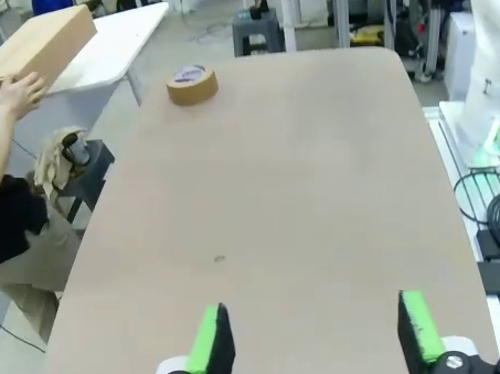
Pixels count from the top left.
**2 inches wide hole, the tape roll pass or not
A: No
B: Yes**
A

